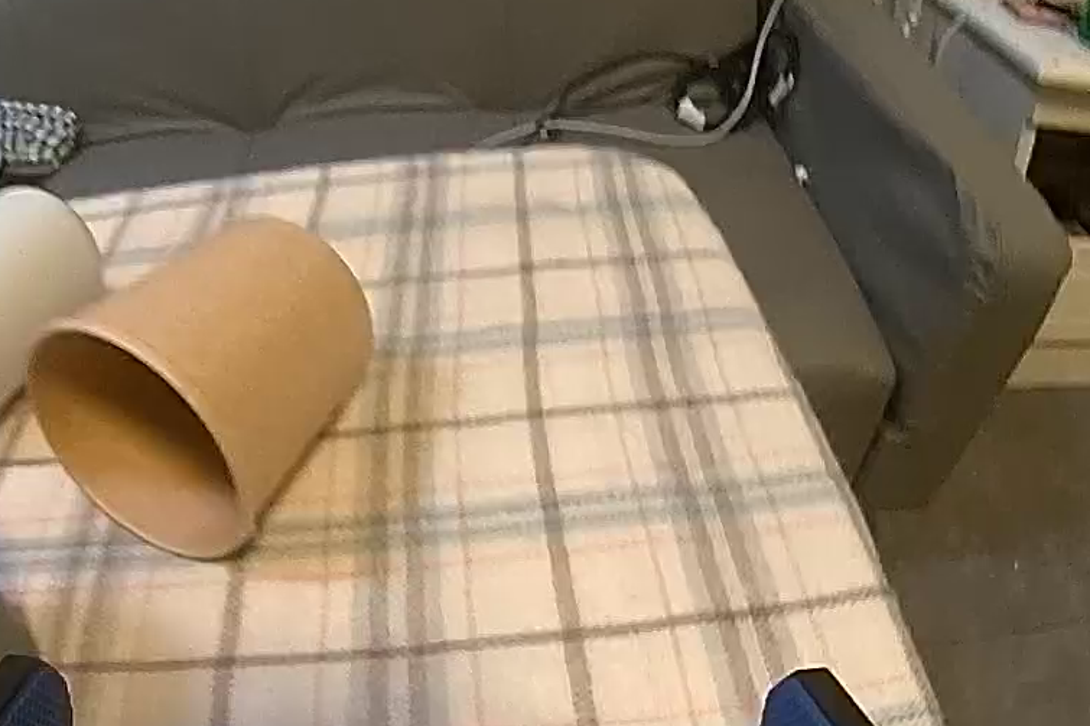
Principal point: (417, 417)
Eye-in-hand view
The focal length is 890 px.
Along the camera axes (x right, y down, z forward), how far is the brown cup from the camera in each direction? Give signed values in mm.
[-57, -11, 236]

